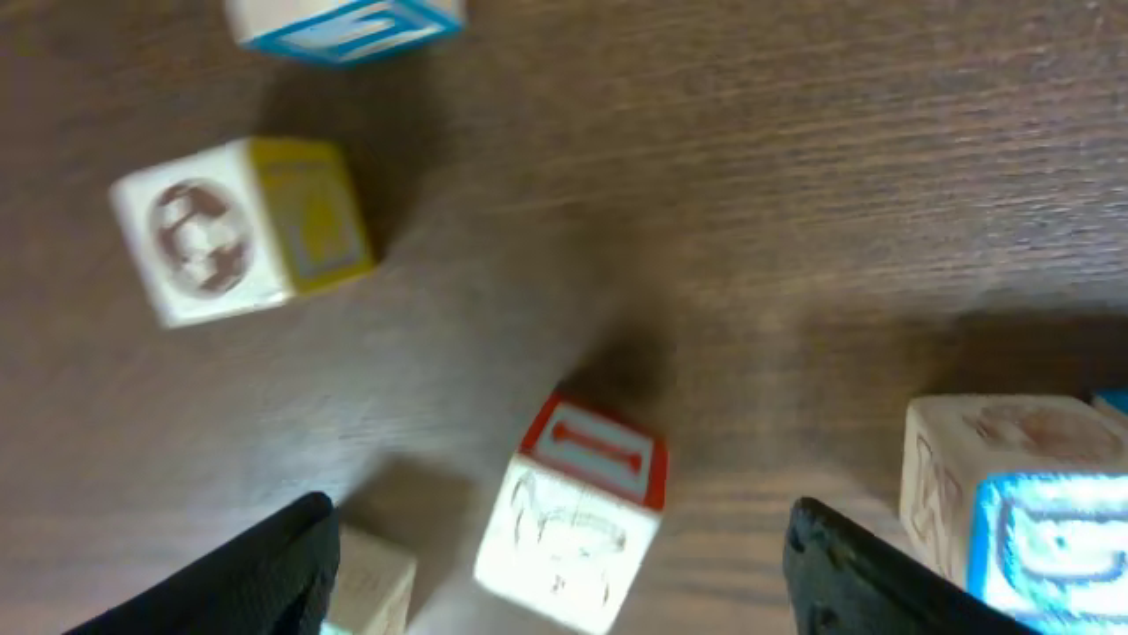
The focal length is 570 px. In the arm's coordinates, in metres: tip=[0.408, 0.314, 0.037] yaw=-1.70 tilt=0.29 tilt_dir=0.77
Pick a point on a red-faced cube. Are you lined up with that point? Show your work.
Red-faced cube: pixel (598, 448)
Where the gripper would land: (569, 496)
Offset right in the picture ≈ 0.003 m
Offset up in the picture ≈ 0.003 m
Picture right, in the arm's axes = (cos(yaw), sin(yaw)) = (cos(-1.70), sin(-1.70)) = (-0.129, -0.992)
Picture up, in the arm's axes = (-sin(yaw), cos(yaw)) = (0.992, -0.129)
Move = offset right * picture right + offset up * picture up = 0.003 * (-0.129, -0.992) + 0.003 * (0.992, -0.129) = (0.003, -0.003) m
New position = tip + move = (0.408, 0.314) + (0.003, -0.003) = (0.411, 0.311) m
Length of the move = sqrt(0.003^2 + (-0.003)^2) = 0.004 m
Lined up (within 0.02 m)? 0.004 < 0.02, so yes
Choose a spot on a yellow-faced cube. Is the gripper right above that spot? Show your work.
Yellow-faced cube: pixel (238, 231)
Where the gripper would land: (569, 496)
Offset right in the picture ≈ -0.061 m
Offset up in the picture ≈ 0.046 m
Picture right, in the arm's axes = (cos(yaw), sin(yaw)) = (cos(-1.70), sin(-1.70)) = (-0.129, -0.992)
Picture up, in the arm's axes = (-sin(yaw), cos(yaw)) = (0.992, -0.129)
Move = offset right * picture right + offset up * picture up = -0.061 * (-0.129, -0.992) + 0.046 * (0.992, -0.129) = (0.054, 0.055) m
New position = tip + move = (0.408, 0.314) + (0.054, 0.055) = (0.462, 0.369) m
Length of the move = sqrt(0.054^2 + 0.055^2) = 0.077 m
Lined up (within 0.02 m)? 0.077 >= 0.02, so no
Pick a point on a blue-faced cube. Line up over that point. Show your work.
Blue-faced cube: pixel (1031, 531)
Where the gripper would land: (569, 496)
Offset right in the picture ≈ 0.071 m
Offset up in the picture ≈ 0.005 m, ignoring height (the point only appears below the landing spot because of the viewpoint)
Picture right, in the arm's axes = (cos(yaw), sin(yaw)) = (cos(-1.70), sin(-1.70)) = (-0.129, -0.992)
Picture up, in the arm's axes = (-sin(yaw), cos(yaw)) = (0.992, -0.129)
Move = offset right * picture right + offset up * picture up = 0.071 * (-0.129, -0.992) + 0.005 * (0.992, -0.129) = (-0.004, -0.071) m
New position = tip + move = (0.408, 0.314) + (-0.004, -0.071) = (0.404, 0.243) m
Length of the move = sqrt((-0.004)^2 + (-0.071)^2) = 0.071 m
Lined up to begin with (within 0.02 m)? 0.071 >= 0.02, so no
